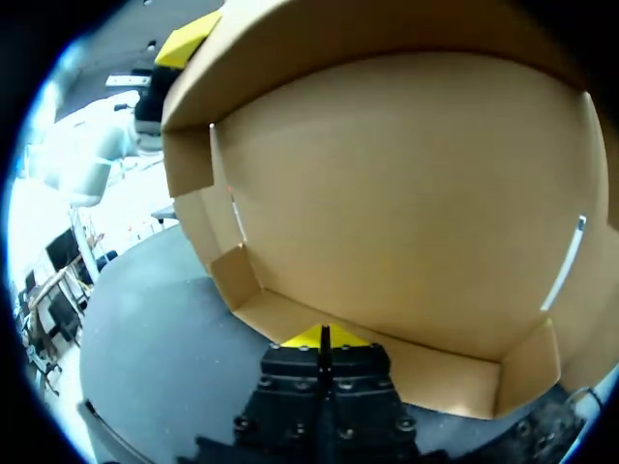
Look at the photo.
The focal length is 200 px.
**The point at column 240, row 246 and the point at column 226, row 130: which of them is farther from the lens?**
the point at column 240, row 246

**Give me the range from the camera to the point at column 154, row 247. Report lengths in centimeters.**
roughly 34.0 cm

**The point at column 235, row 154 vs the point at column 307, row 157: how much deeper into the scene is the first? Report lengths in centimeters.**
roughly 2.5 cm

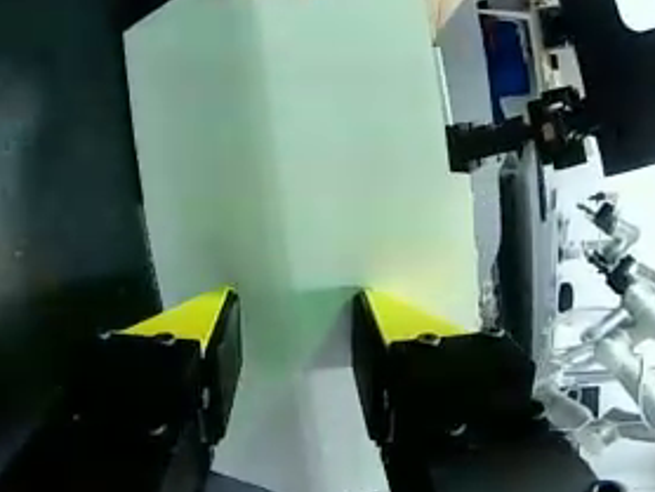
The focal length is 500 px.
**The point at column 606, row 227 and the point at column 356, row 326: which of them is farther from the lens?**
the point at column 606, row 227

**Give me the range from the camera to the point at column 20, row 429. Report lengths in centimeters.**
roughly 9.5 cm

